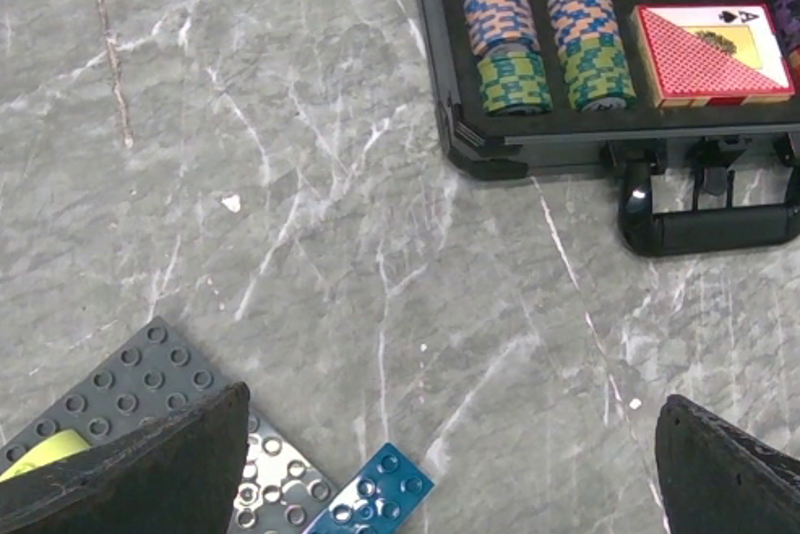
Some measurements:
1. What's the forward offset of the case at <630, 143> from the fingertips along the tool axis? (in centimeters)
25.5 centimeters.
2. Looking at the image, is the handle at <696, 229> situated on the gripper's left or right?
Right.
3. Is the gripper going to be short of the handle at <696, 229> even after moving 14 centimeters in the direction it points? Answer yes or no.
Yes.
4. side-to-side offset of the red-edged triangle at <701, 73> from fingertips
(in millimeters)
Right: 135 millimeters.
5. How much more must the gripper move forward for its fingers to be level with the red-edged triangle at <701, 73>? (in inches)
11.7 inches.
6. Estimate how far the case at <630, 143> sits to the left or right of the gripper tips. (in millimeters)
Right: 91 millimeters.
